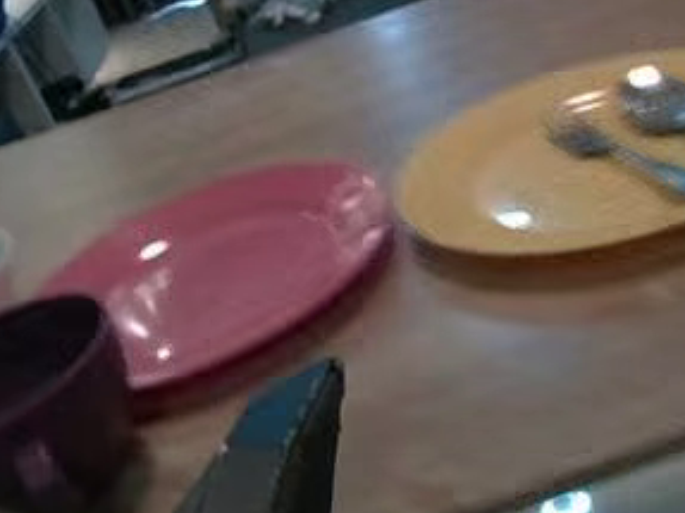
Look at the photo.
distance from camera to the point at x=390, y=208? Around 54 cm
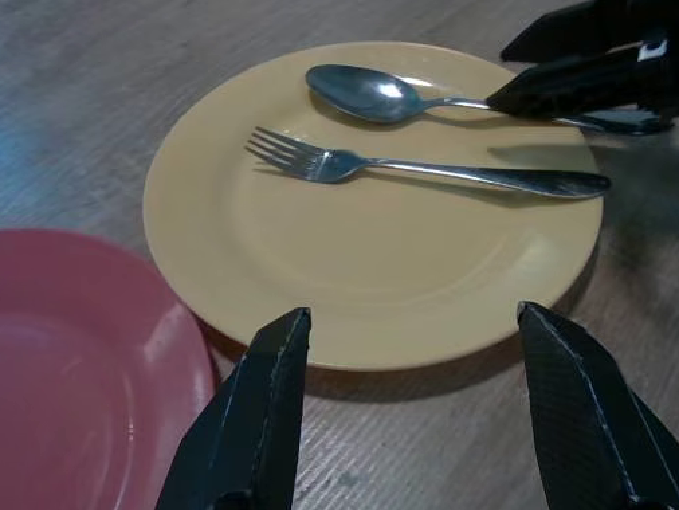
distance from camera to the point at x=318, y=226? Around 28 cm
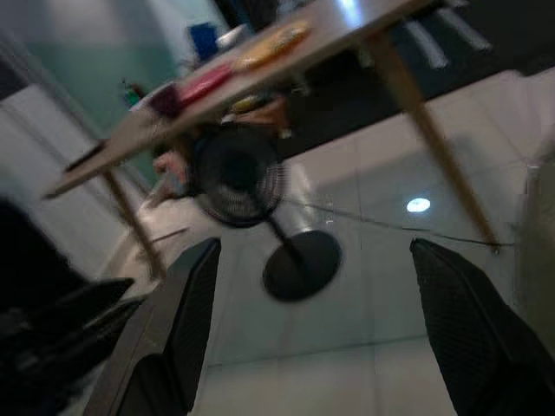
distance from camera to the point at x=466, y=387? Around 7 cm
